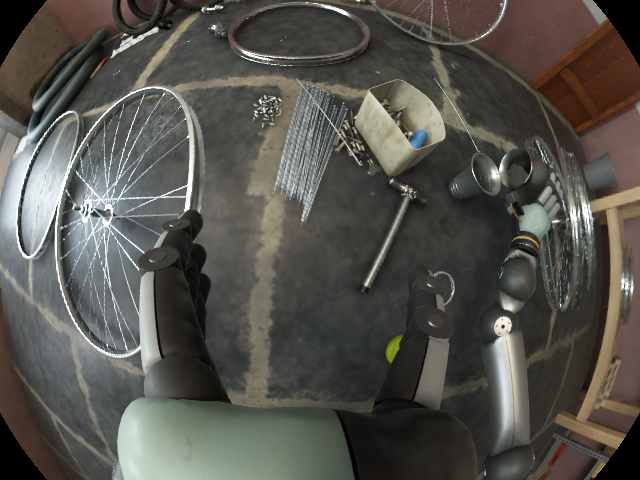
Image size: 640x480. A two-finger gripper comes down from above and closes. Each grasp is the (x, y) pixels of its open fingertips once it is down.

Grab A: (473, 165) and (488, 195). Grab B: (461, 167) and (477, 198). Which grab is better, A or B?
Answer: B

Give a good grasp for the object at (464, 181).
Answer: [[459, 166], [478, 200]]

